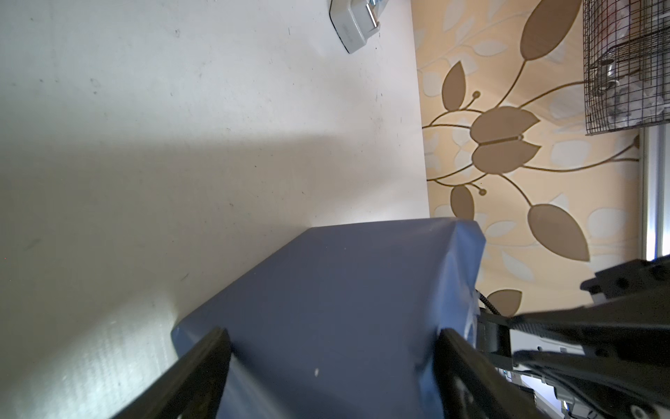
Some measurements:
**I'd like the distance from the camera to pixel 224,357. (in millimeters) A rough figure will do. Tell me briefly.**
Somewhere near 90 mm.

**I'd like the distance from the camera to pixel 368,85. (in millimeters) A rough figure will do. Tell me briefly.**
Somewhere near 348 mm.

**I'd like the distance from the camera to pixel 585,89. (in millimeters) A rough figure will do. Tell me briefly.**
Somewhere near 462 mm.

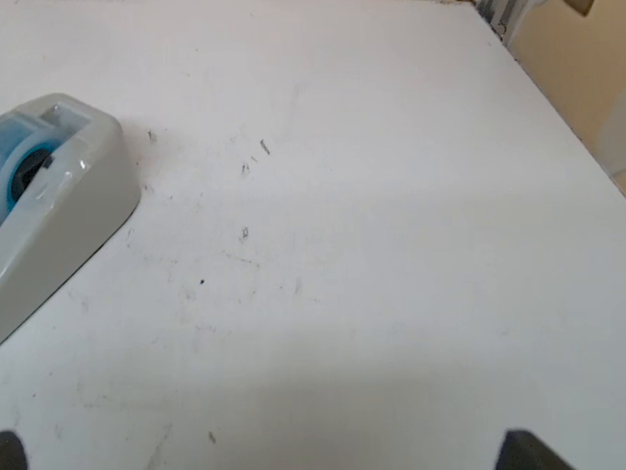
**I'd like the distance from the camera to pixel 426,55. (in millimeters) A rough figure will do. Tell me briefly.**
Somewhere near 397 mm.

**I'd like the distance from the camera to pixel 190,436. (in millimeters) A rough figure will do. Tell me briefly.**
Somewhere near 185 mm.

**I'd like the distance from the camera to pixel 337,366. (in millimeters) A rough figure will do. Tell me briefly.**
Somewhere near 214 mm.

